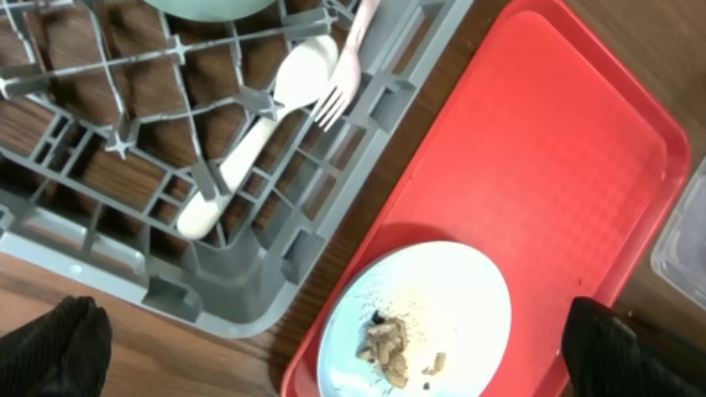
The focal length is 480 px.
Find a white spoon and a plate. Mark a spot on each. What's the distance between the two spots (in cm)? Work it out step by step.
White spoon: pixel (309, 66), depth ≈ 29.9 cm
Plate: pixel (431, 285), depth ≈ 40.3 cm
Offset in the image plane ≈ 19.3 cm
Depth offset = 40.3 − 29.9 = 10.4 cm
Total distance = √(offset in the image plane² + depth offset²) = √(19.3² + 10.4²) = 21.9 cm
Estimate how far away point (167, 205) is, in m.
0.316
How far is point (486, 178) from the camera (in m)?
0.411
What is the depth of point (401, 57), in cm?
29.1
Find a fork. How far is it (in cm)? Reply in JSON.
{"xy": [341, 89], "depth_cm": 28.3}
